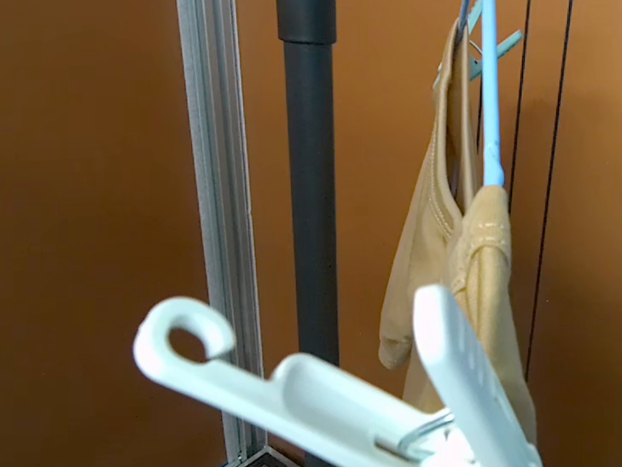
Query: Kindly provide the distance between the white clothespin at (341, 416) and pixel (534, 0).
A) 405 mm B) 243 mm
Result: A)
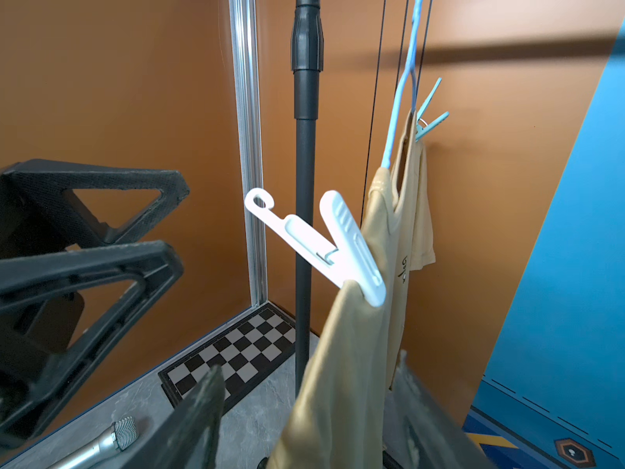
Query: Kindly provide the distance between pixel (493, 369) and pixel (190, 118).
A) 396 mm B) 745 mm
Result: B)
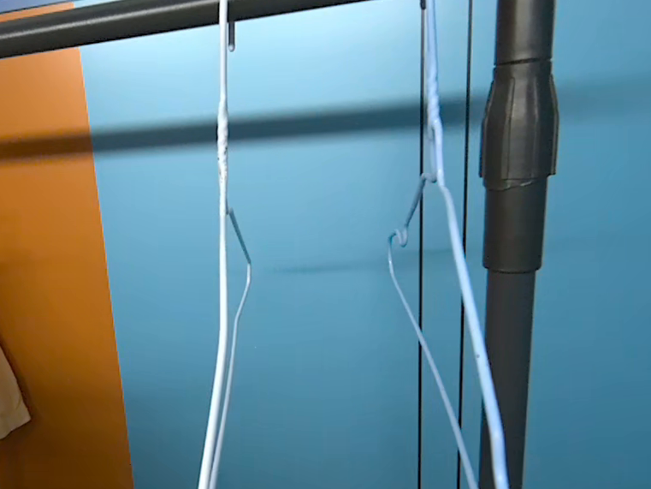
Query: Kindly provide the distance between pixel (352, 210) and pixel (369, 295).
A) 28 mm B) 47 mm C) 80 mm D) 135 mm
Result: C)
